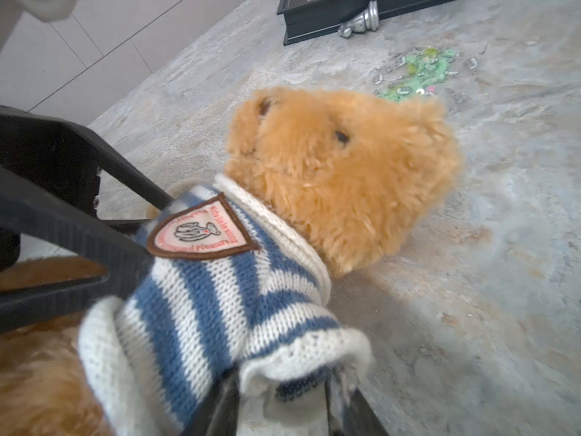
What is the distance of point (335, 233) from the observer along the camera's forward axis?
0.381 feet

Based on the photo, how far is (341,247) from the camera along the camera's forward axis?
0.117 meters

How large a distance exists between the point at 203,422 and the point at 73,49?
613 millimetres

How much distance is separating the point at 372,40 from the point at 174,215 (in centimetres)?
35.0

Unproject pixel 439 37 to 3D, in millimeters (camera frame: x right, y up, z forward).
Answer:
(169, 191, 305)

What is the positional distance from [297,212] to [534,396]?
0.492ft

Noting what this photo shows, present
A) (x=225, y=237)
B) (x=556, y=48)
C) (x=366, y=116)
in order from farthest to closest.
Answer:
1. (x=556, y=48)
2. (x=366, y=116)
3. (x=225, y=237)

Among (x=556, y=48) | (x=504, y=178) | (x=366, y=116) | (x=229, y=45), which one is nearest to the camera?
(x=366, y=116)

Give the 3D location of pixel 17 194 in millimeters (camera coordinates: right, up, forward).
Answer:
(-77, 6, 66)

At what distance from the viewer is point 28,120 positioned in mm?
110

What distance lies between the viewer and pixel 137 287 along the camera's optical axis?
0.083 m

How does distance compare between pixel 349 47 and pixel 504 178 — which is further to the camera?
pixel 349 47

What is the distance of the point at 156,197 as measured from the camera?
0.472ft

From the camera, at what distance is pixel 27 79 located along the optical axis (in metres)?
0.405

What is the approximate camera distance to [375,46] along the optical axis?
0.328m

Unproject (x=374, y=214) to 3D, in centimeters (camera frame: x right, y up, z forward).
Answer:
(3.9, 0.1, 11.9)

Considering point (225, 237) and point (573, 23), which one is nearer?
point (225, 237)

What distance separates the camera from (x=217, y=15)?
22.75 inches

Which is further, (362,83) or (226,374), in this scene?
(362,83)

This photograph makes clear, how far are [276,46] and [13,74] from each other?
428 mm

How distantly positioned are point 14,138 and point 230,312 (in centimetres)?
12.3

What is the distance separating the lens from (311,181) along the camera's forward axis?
11.9cm
